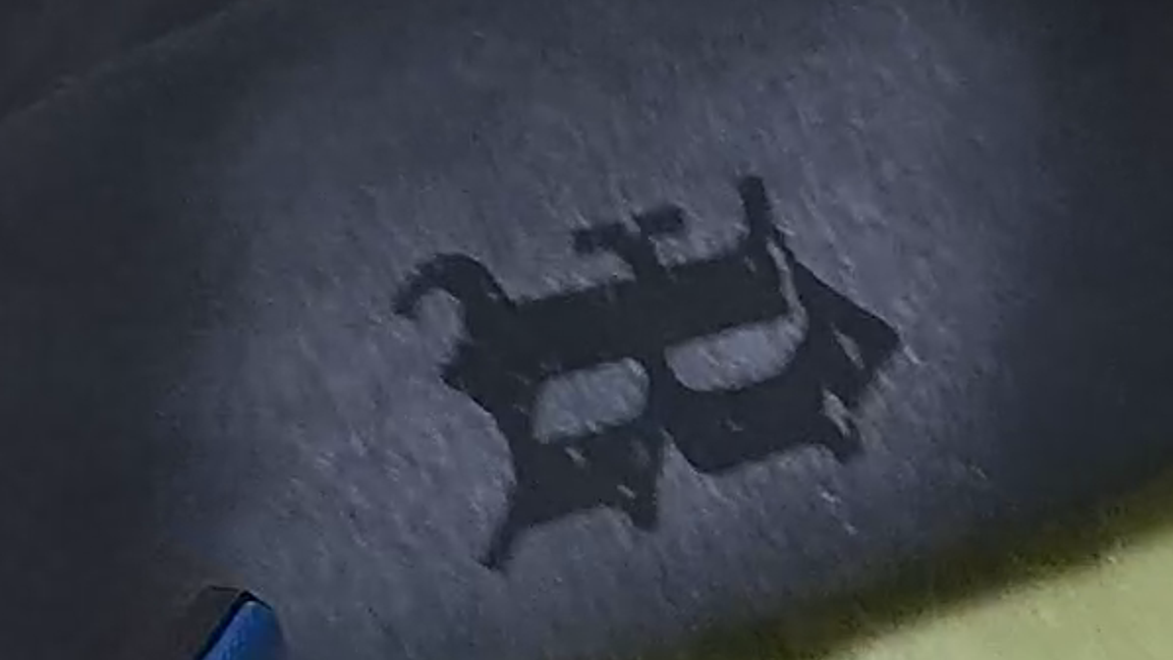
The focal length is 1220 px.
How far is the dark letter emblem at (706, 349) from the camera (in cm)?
18.2
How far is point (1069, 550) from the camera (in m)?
0.170
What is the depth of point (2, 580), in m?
0.178
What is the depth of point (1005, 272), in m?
0.177
